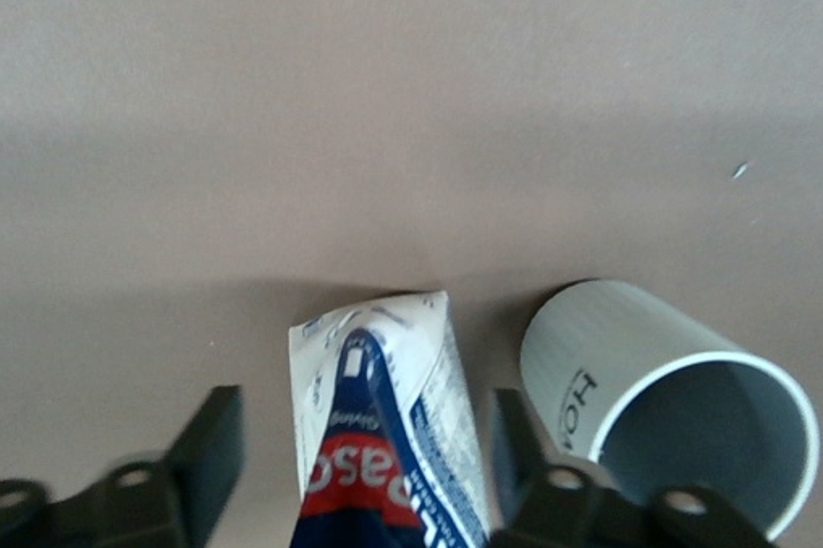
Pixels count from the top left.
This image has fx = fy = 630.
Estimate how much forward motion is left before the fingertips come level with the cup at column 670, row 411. 4.6 inches.
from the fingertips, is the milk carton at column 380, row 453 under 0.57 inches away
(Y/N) N.
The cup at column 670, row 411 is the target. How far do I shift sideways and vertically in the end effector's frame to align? Right 5.2 inches, then down 1.7 inches.
